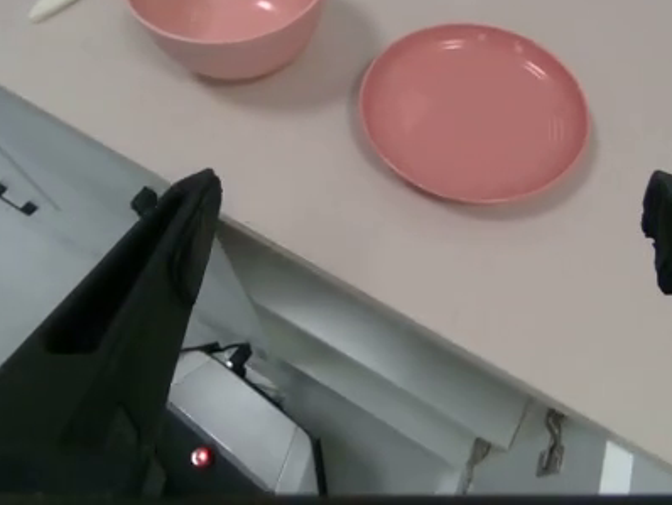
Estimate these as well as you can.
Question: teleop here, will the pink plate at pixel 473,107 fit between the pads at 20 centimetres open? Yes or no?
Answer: yes

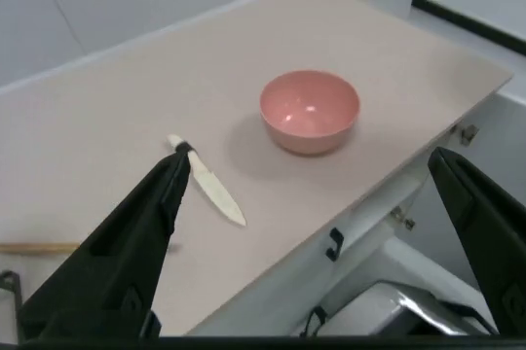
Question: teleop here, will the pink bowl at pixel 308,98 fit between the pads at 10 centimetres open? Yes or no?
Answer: no

